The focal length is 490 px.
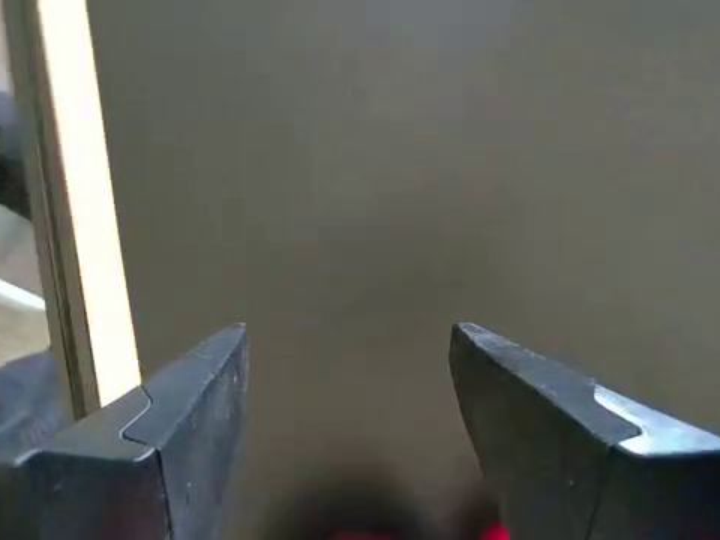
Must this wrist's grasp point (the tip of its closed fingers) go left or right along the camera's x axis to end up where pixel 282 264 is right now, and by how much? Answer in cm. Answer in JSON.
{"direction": "left", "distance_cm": 3.9}

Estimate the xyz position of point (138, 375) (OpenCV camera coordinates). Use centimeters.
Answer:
(-11.4, 5.4, 24.1)

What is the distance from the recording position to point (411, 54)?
22.0 cm

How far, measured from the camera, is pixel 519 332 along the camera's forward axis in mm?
232

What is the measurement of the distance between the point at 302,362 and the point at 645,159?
0.18 m

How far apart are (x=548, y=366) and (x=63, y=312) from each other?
247 millimetres

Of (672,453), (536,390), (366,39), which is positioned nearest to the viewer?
(672,453)

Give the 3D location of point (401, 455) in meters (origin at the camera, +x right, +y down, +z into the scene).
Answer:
(0.020, 0.090, 0.239)

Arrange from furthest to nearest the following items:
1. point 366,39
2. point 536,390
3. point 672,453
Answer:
point 366,39 → point 536,390 → point 672,453

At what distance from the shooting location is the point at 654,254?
225mm

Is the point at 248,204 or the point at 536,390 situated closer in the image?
the point at 536,390

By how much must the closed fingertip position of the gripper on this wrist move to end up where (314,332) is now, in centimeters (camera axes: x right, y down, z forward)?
(-2.4, 1.1, 12.6)

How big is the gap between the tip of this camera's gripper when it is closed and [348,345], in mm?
127

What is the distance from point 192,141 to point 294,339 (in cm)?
10.8

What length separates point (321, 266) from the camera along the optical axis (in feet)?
0.76

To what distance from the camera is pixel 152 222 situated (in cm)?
23.5

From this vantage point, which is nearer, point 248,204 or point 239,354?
point 239,354

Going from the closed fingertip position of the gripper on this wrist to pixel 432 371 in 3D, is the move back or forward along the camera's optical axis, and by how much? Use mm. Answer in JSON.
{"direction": "forward", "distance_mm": 125}

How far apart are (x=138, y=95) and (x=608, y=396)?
0.776ft

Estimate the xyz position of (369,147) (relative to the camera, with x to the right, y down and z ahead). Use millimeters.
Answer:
(4, -56, 225)

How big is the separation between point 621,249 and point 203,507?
8.33 inches

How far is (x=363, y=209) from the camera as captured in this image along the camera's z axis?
0.751ft

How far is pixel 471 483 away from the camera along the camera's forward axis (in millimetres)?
240

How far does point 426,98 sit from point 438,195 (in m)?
0.04

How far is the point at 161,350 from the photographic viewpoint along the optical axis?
24.0 centimetres

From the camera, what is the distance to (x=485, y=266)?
9.00 inches

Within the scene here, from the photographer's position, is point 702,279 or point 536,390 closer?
point 536,390
